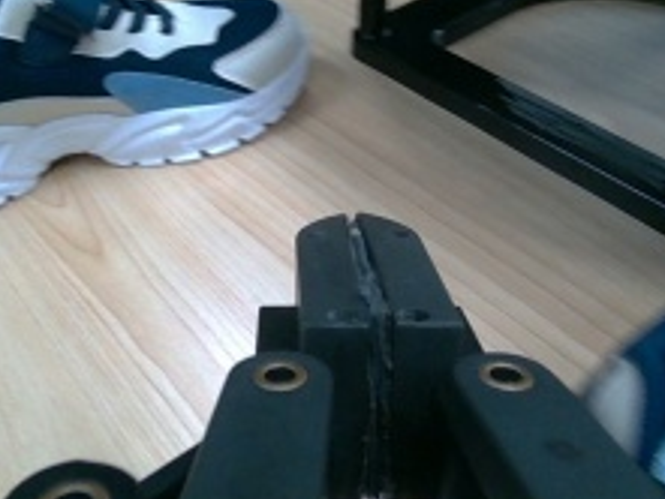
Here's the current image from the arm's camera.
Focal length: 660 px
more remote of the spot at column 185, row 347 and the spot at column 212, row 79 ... spot at column 212, row 79
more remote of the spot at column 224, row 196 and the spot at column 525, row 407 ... spot at column 224, row 196
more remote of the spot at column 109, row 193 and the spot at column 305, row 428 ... spot at column 109, row 193
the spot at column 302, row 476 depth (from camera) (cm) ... 6
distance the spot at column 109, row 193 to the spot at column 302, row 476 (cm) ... 26
